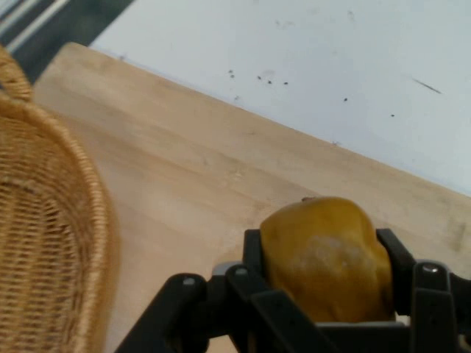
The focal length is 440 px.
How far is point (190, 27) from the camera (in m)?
0.452
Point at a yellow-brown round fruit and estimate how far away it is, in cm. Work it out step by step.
Location: (324, 257)
Opposite edges: (265, 263), (389, 256)
Size in pixels = √((389 - 265)² + (263 - 256)²) = 124 px
True size ≈ 4.1 cm
Depth = focal length · true size / size in pixels = 440 · 4.1 / 124 = 14.5 cm
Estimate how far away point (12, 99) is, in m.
0.309
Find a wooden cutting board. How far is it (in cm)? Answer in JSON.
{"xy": [185, 169], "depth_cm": 37.0}
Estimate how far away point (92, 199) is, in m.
0.273
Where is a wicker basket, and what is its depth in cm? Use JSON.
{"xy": [44, 221], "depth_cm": 34.7}
